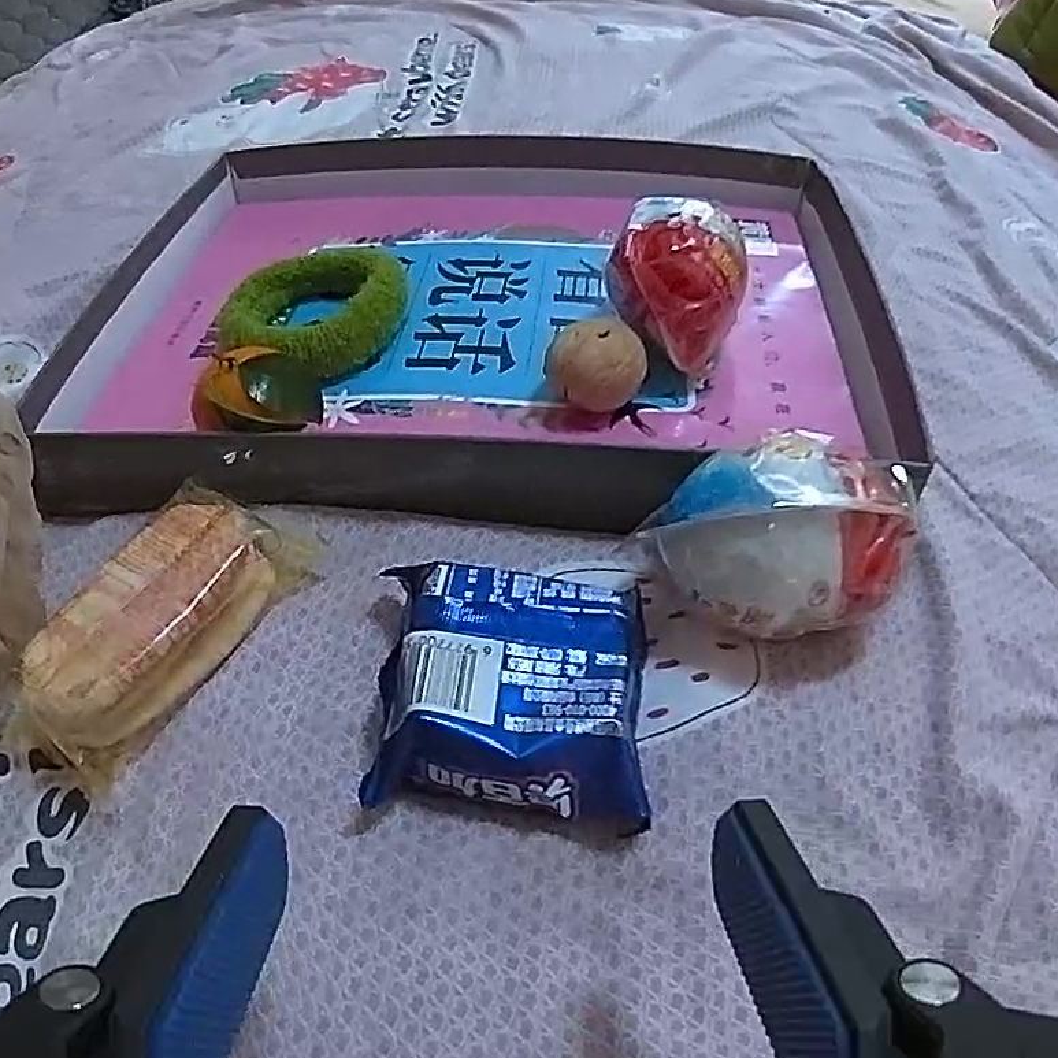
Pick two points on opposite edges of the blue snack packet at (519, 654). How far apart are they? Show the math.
Real span: about 5.4 cm
Edges: (504, 804), (528, 574)
Apparent span = sqrt((528 - 504)^2 + (804 - 574)^2) = 231 px
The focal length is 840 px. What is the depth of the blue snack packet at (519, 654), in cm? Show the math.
Depth = focal length * real span / apparent span = 840 * 5.4 / 231 = 19.6 cm
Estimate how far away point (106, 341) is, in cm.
30.2
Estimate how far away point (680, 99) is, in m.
0.460
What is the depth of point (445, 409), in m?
0.278
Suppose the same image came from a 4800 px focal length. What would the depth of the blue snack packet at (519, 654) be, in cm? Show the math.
Depth = focal length * real span / apparent span = 4800 * 5.4 / 231 = 112.2 cm
